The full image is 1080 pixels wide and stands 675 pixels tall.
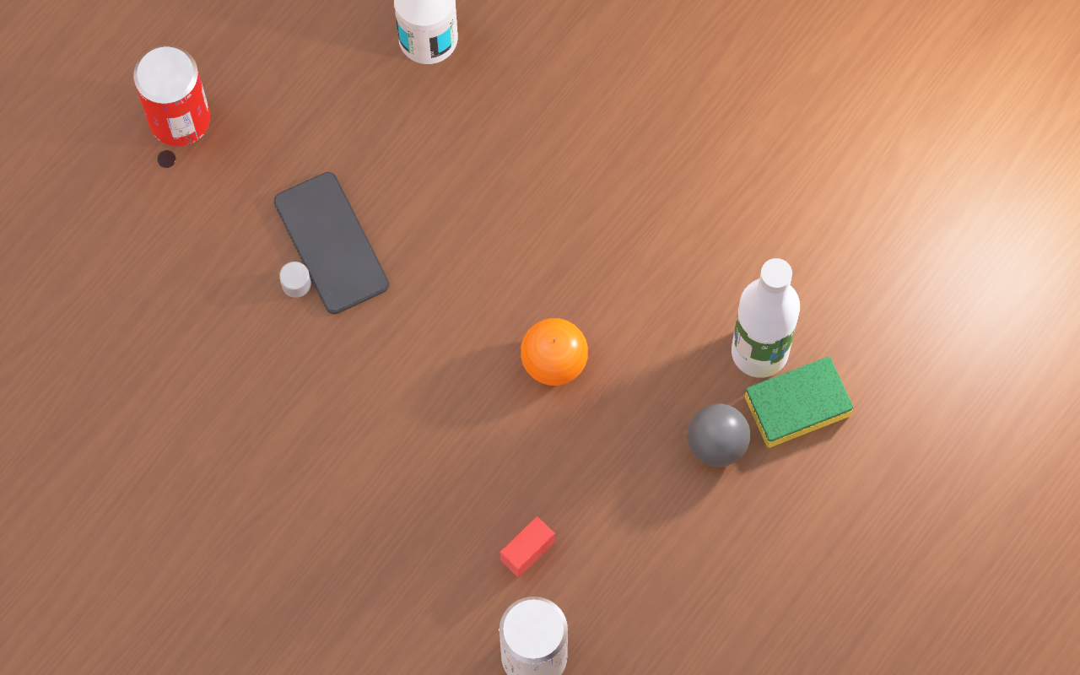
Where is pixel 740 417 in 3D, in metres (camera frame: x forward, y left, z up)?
(2.864, -0.203, -0.081)

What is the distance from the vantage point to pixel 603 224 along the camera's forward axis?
2990 mm

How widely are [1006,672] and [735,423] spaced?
0.367 meters

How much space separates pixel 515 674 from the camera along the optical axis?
2790 millimetres

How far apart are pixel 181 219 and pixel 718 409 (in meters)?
0.608

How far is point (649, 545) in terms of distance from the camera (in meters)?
2.875

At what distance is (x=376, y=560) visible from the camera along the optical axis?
2872 mm

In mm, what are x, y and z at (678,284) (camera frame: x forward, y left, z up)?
(2968, -146, 55)

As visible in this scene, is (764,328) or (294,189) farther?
(294,189)

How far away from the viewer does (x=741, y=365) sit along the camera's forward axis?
292.4 centimetres

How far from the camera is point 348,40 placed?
3.062 m

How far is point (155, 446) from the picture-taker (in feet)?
9.555

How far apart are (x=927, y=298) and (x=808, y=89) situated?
0.871ft

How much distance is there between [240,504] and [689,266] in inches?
20.92

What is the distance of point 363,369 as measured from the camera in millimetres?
2939
